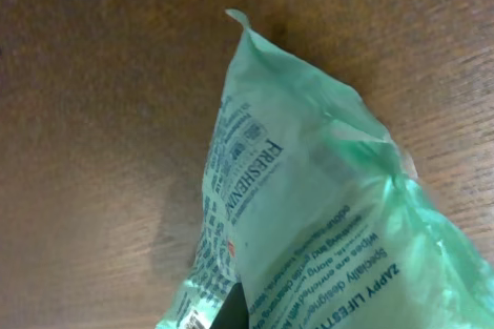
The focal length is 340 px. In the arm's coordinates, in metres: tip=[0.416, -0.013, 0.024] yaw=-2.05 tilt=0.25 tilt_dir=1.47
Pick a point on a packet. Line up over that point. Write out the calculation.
Packet: pixel (334, 230)
Where the gripper would land: (288, 234)
Offset right in the picture ≈ 0.016 m
Offset up in the picture ≈ 0.036 m
Picture right, in the arm's axes = (cos(yaw), sin(yaw)) = (cos(-2.05), sin(-2.05)) = (-0.461, -0.887)
Picture up, in the arm's axes = (-sin(yaw), cos(yaw)) = (0.887, -0.461)
Move = offset right · picture right + offset up · picture up = 0.016 · (-0.461, -0.887) + 0.036 · (0.887, -0.461) = (0.025, -0.031) m
New position = tip + move = (0.416, -0.013) + (0.025, -0.031) = (0.441, -0.044) m
Distance to move = √(0.025² + (-0.031)²) = 0.040 m
Already lined up (within 0.02 m)? 0.040 ≥ 0.02, so no
